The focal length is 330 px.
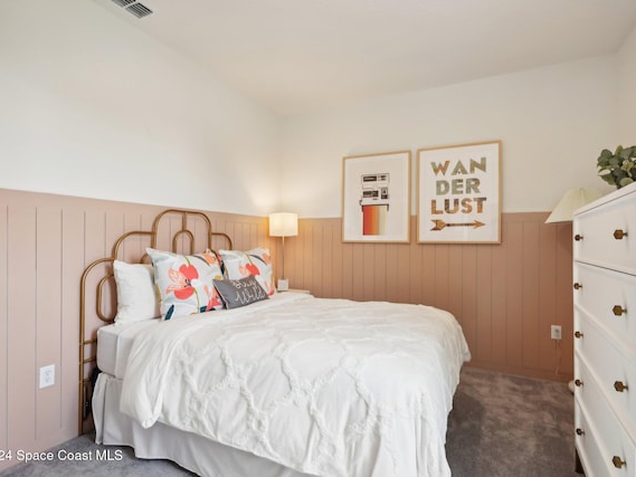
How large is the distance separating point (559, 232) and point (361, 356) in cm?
237

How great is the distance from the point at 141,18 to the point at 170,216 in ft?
4.44

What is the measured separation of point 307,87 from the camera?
10.6ft

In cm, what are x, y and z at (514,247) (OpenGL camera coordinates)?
(175, -8, -286)

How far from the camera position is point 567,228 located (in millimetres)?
2687

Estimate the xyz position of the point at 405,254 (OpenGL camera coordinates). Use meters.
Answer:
(0.88, -0.16, -3.29)

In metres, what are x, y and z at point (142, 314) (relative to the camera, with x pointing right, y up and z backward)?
(-1.08, -0.47, -2.07)

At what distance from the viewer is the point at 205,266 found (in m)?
2.32

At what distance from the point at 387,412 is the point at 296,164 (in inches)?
124

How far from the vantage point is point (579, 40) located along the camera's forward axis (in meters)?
2.37

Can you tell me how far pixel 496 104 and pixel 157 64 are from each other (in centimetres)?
286

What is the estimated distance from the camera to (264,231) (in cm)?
369

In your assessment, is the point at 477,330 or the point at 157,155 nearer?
the point at 157,155

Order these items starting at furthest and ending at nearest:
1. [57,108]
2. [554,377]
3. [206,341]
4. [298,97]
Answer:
[298,97] → [554,377] → [57,108] → [206,341]

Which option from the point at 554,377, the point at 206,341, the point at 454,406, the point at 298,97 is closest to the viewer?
the point at 206,341

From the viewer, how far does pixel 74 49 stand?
201cm

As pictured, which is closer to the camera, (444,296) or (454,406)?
(454,406)

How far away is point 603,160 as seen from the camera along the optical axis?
163cm

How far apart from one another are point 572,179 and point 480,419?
2.07m

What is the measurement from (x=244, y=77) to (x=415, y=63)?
5.03 ft

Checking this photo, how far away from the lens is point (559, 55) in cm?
258

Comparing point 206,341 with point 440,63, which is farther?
point 440,63

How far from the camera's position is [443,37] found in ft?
7.79
